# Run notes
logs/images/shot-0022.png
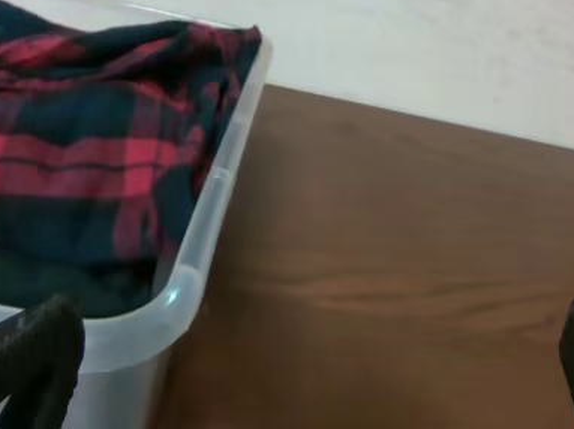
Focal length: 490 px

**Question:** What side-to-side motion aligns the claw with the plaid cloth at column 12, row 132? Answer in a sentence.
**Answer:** The left/right gap between the gripper fingers and the plaid cloth at column 12, row 132 measures 0.130 m left.

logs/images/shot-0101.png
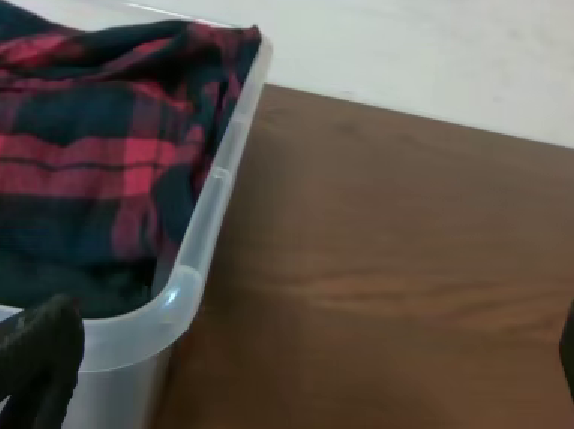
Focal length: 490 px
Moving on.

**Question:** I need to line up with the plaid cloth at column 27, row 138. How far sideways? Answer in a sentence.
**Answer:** With respect to the gripper tips, the lateral displacement of the plaid cloth at column 27, row 138 is 0.124 m left.

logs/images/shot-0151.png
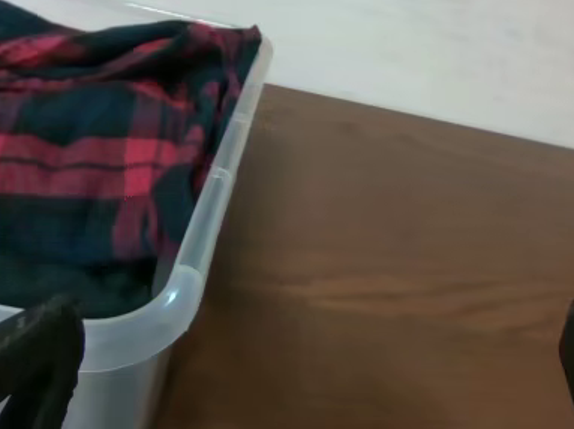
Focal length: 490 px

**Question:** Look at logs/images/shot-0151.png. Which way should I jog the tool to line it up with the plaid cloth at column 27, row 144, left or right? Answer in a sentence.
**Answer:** Measured against the claw, the plaid cloth at column 27, row 144 lies left.

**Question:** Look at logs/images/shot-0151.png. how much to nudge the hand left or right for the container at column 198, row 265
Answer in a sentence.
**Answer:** Taken left-right from the claw, the container at column 198, row 265 is located 0.039 m left.

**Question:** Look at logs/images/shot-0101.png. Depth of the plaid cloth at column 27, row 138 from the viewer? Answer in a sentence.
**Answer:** The plaid cloth at column 27, row 138 sits 0.203 m from the camera.

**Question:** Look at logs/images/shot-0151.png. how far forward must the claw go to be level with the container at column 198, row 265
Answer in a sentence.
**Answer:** Moving straight along its axis, the tool tip reaches the level of the container at column 198, row 265 after 0.053 m.

